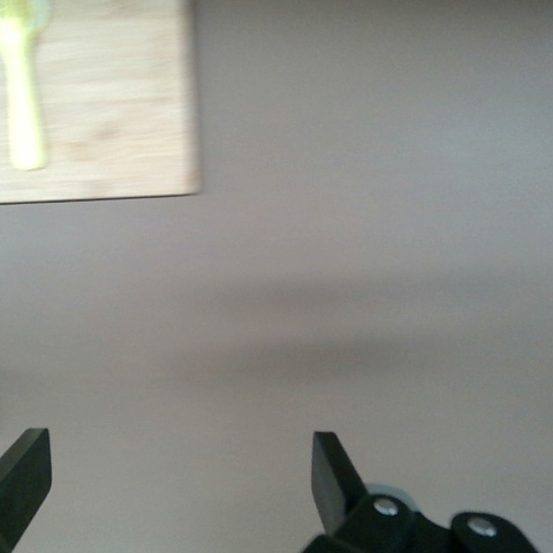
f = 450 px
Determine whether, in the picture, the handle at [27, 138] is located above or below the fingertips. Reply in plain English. In the picture, the handle at [27, 138] is above the fingertips.
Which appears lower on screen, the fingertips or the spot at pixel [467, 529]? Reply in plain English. The spot at pixel [467, 529] is lower in the image.
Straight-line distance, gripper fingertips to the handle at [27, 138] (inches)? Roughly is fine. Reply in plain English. The gap between the jaw tips and the handle at [27, 138] is about 15 inches.
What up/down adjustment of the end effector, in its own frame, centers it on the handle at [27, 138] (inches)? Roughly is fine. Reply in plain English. In the end effector's frame, the vertical correction needed to align with the handle at [27, 138] is 7 inches up.
